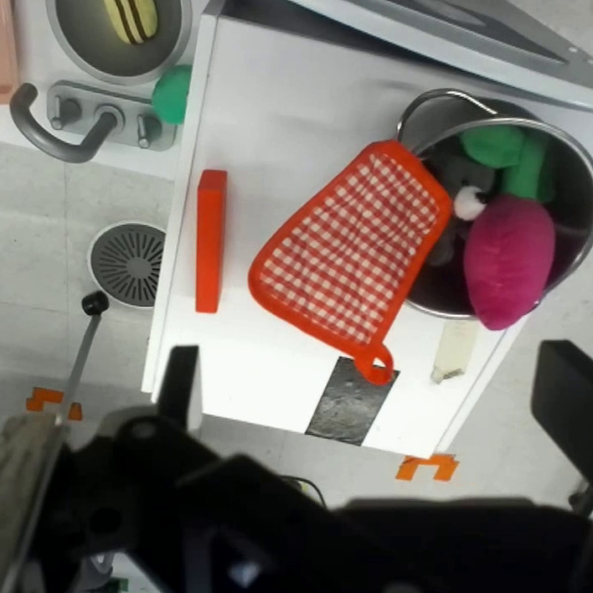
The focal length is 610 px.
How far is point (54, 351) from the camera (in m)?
1.610
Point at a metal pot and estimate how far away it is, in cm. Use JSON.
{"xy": [577, 197], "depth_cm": 33.5}
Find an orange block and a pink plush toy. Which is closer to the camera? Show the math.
Orange block: pixel (211, 241), depth ~ 37.8 cm
Pink plush toy: pixel (510, 255), depth ~ 32.2 cm
Compare the depths: 32.2 < 37.8
Closer to the camera: pink plush toy
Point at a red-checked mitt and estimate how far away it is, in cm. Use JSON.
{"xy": [352, 251], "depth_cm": 33.1}
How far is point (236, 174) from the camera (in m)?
0.385
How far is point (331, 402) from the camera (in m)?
0.474
